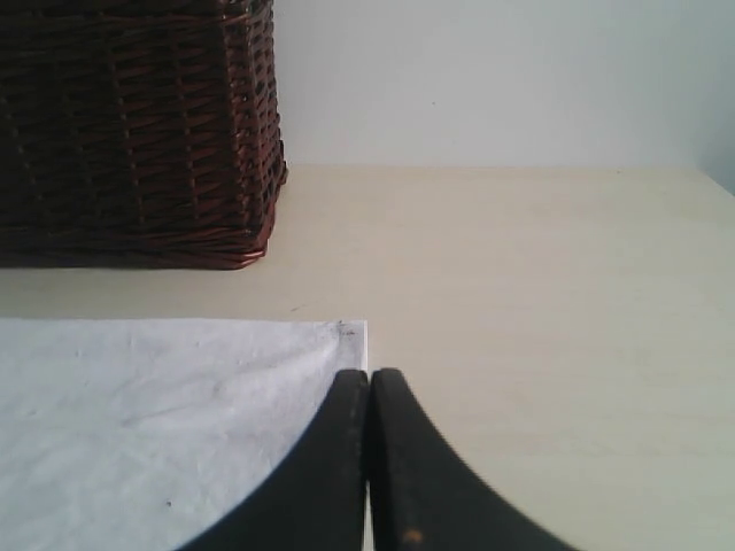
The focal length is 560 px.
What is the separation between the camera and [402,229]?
1.872 ft

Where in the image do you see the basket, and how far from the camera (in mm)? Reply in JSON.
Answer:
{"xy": [128, 127], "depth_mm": 442}

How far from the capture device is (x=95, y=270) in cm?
49.8

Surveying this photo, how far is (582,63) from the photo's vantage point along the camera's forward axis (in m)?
0.636

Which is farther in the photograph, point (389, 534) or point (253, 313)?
point (253, 313)

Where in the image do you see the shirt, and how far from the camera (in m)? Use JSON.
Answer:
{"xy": [139, 426], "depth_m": 0.349}

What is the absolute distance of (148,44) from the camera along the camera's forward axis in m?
0.409

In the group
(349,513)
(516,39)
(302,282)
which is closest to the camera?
(349,513)

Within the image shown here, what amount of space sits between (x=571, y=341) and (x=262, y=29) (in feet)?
1.163

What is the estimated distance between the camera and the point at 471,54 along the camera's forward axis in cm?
63.2

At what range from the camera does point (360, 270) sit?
0.504 meters

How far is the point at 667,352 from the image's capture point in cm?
41.6

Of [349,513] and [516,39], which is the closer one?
[349,513]

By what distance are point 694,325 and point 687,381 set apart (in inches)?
2.82

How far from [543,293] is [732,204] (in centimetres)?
31.0

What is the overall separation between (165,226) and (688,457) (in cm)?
42.1

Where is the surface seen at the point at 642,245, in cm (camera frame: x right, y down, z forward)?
(26.6, -0.9, 54.9)

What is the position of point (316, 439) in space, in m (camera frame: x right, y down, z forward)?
(-0.008, 0.028, 0.087)

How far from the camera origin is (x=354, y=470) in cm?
7.9
